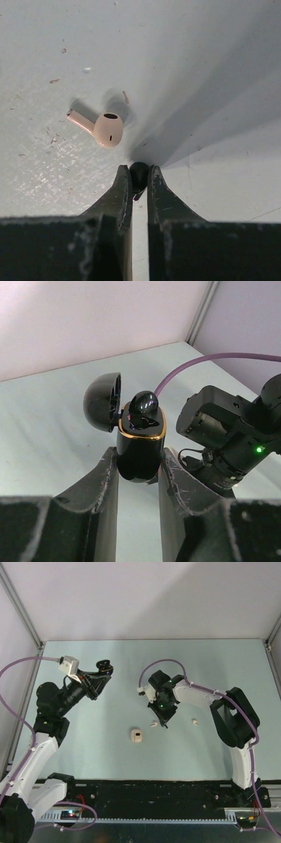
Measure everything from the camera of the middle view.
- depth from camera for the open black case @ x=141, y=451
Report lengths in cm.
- approx. 11.7 cm
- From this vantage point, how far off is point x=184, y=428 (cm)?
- approx. 30.9 cm
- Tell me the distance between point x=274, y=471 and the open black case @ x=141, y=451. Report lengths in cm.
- approx. 57.4 cm
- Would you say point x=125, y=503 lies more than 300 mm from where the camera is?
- yes
